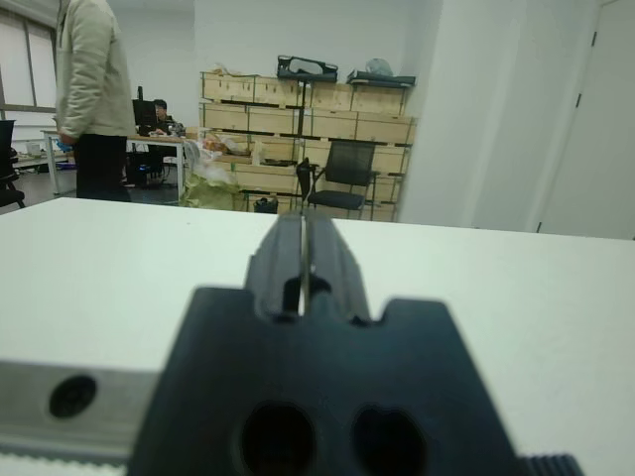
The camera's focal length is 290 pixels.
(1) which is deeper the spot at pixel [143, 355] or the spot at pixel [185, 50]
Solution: The spot at pixel [185, 50]
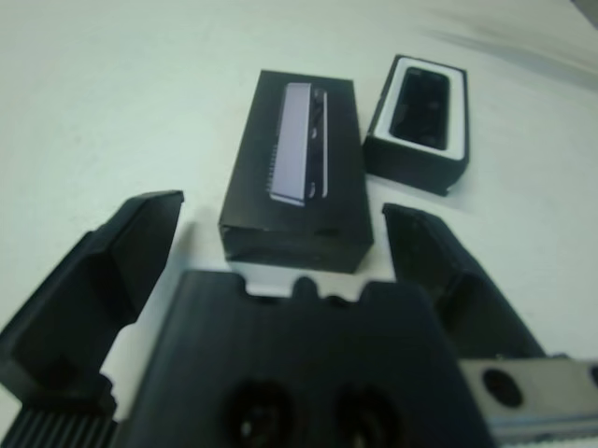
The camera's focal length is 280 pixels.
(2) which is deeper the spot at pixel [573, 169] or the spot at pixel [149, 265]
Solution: The spot at pixel [573, 169]
